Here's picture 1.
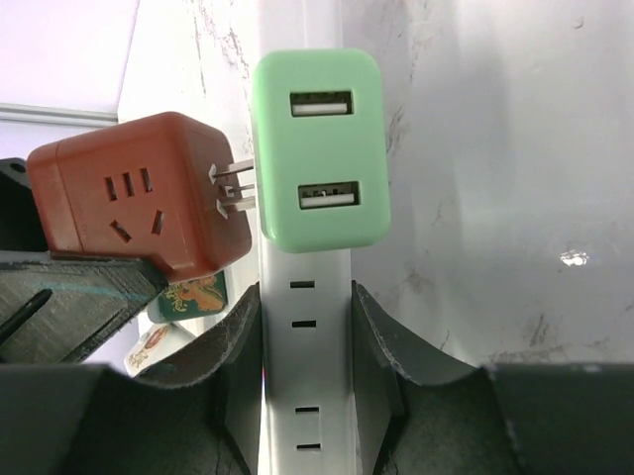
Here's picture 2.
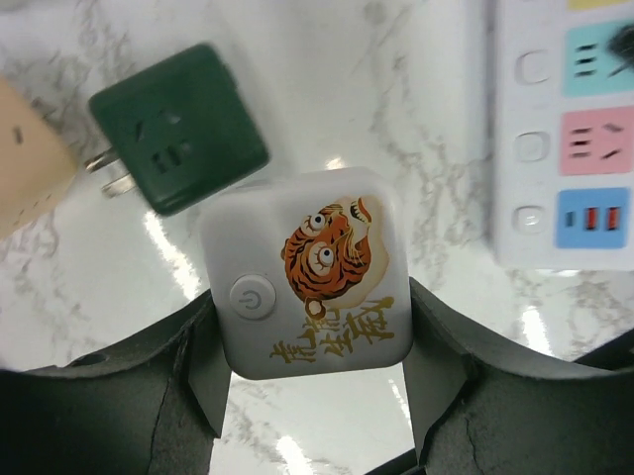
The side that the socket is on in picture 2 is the right.
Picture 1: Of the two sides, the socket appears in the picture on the left.
